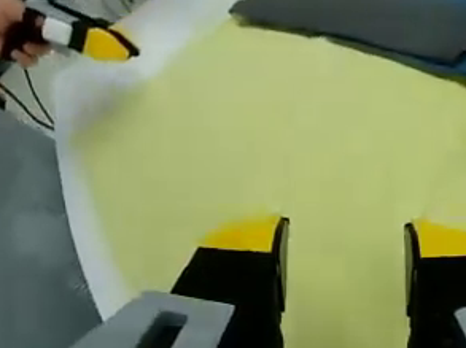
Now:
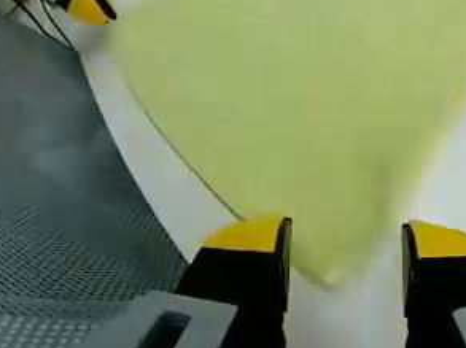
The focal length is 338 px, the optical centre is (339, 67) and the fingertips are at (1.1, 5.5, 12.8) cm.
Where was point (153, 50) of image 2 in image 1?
[128, 176]
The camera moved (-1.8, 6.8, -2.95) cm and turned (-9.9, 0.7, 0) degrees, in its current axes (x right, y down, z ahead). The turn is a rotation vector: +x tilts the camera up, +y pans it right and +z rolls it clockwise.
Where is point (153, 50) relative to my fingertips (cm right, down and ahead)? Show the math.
In image 1: (128, 176)
Lens distortion: too large to triangulate
Depth ≈ 26.8 cm
Right of the camera ≈ -16.6 cm
Down from the camera ≈ -1.6 cm
From the fingertips = (right, down, depth) − fingertips = (-16.6, -1.6, 26.8) − (1.1, 5.5, 12.8) = (-17.7, -7.1, 14.0) cm
Between the fingers? no
